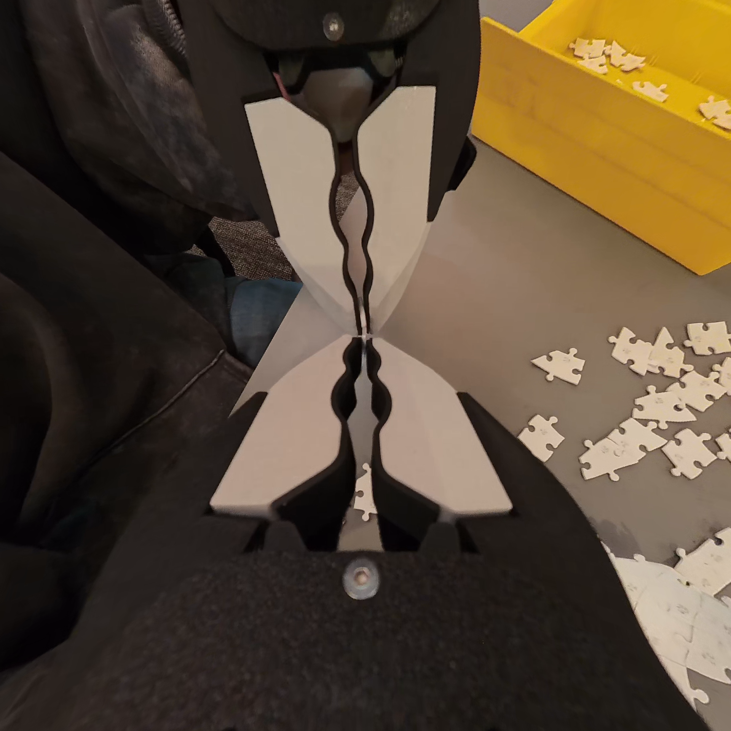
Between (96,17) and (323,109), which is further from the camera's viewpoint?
(96,17)

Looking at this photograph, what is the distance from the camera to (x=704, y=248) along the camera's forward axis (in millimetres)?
250

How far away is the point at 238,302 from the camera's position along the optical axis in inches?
15.69

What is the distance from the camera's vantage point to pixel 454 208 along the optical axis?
0.322 m

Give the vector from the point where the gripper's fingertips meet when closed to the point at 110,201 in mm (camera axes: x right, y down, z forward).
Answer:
(-250, -150, 159)

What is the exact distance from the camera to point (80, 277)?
0.895ft

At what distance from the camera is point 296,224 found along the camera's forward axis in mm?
117

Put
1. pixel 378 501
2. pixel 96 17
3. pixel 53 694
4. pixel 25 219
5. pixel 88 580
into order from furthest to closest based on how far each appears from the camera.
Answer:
1. pixel 88 580
2. pixel 25 219
3. pixel 96 17
4. pixel 378 501
5. pixel 53 694

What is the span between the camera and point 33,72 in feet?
0.742

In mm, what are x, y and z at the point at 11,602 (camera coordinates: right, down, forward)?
(-255, 171, 221)

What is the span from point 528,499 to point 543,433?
0.220 metres

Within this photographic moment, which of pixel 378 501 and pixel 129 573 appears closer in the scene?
pixel 129 573

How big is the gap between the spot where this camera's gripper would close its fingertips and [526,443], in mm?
188

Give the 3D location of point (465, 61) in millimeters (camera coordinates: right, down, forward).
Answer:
(32, -96, 97)

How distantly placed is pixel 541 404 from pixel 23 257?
43.7 cm

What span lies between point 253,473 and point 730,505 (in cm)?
34.1

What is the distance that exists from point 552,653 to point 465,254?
0.313 metres

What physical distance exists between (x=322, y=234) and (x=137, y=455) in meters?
0.343

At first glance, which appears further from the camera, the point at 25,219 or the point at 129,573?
the point at 25,219

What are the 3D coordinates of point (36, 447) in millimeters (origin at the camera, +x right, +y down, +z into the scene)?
(-301, 75, 280)

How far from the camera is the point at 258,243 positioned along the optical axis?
3.883 ft

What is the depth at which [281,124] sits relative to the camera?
0.102 m

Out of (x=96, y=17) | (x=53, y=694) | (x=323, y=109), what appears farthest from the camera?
(x=96, y=17)

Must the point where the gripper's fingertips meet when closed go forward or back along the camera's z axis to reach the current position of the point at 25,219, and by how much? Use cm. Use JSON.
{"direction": "forward", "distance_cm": 9.4}

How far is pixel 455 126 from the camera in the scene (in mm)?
105

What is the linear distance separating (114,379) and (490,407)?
1.186 feet

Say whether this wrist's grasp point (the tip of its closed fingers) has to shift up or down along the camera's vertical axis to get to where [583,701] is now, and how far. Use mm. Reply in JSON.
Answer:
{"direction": "down", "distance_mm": 52}
